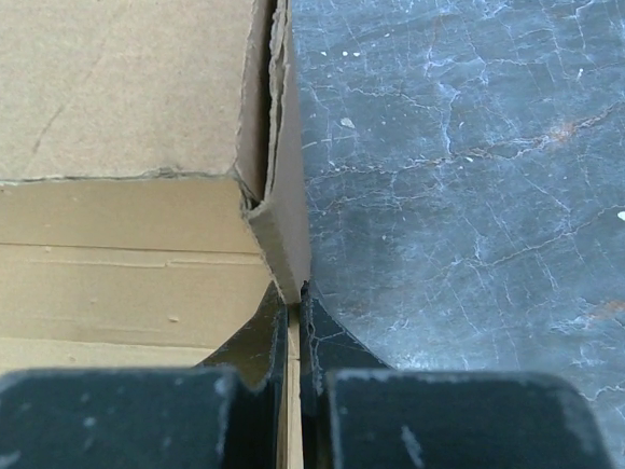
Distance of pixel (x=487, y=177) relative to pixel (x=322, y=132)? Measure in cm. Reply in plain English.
A string stretched from pixel (x=322, y=132) to pixel (x=487, y=177) would measure 10.0 centimeters.
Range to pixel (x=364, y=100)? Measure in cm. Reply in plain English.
The depth of pixel (x=364, y=100) is 26.1 centimeters.
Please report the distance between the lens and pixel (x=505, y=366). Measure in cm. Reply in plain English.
Measured from the camera, pixel (x=505, y=366) is 22.6 centimeters away.
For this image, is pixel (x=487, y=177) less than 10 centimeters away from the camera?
No.
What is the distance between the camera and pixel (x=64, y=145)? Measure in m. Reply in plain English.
Pixel (x=64, y=145) sits 0.077 meters from the camera.
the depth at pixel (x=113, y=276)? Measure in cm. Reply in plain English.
The camera sees pixel (x=113, y=276) at a depth of 25.0 centimeters.
